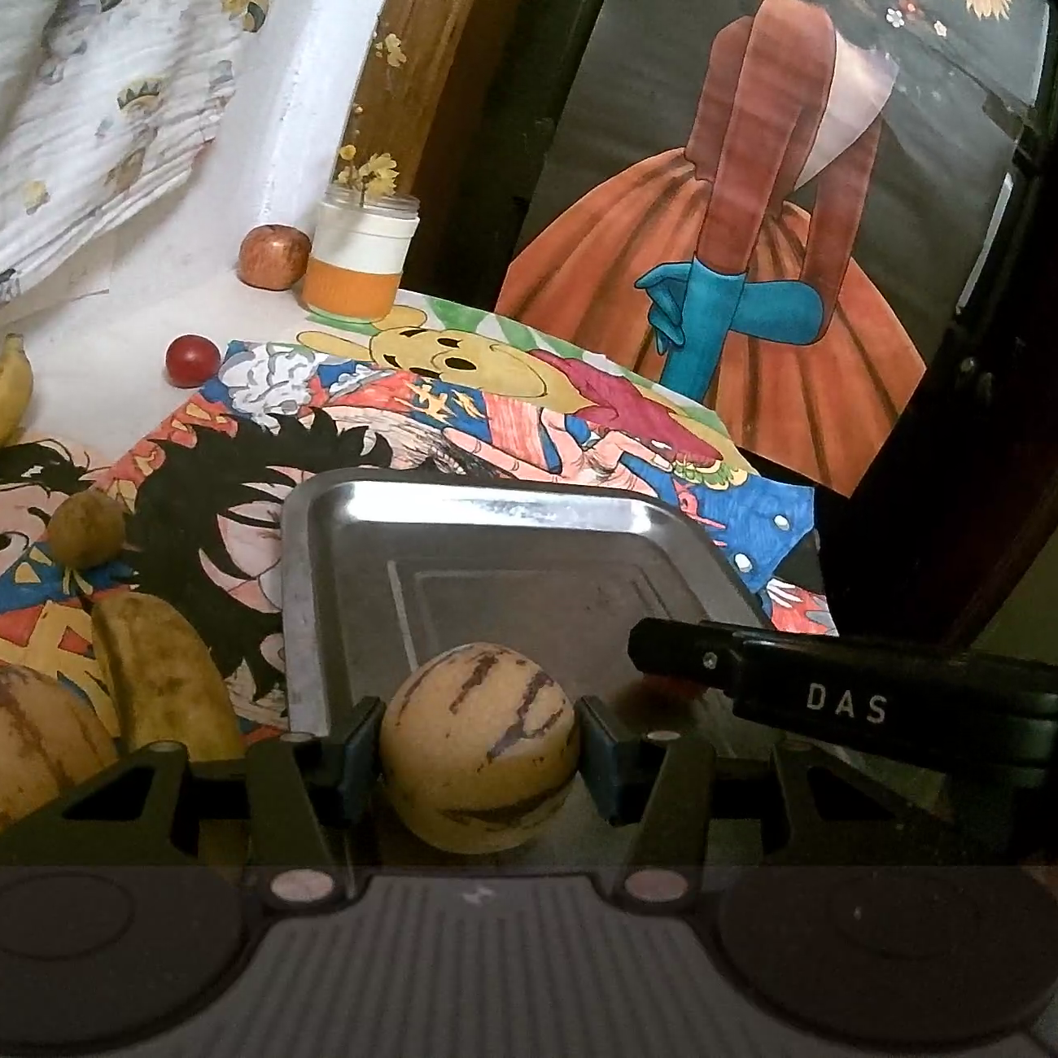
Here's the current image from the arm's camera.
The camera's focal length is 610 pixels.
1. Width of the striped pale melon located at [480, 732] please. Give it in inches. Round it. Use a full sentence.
The span of the striped pale melon located at [480, 732] from edge to edge is 2 inches.
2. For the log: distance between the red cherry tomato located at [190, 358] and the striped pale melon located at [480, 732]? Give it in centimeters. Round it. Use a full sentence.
The distance from the red cherry tomato located at [190, 358] to the striped pale melon located at [480, 732] is 28 centimeters.
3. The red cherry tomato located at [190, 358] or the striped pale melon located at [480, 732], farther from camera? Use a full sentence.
For the red cherry tomato located at [190, 358] versus the striped pale melon located at [480, 732], the deeper object is the red cherry tomato.
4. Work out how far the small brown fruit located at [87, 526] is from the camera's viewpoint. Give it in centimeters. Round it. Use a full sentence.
From the lens, the small brown fruit located at [87, 526] is about 17 centimeters away.
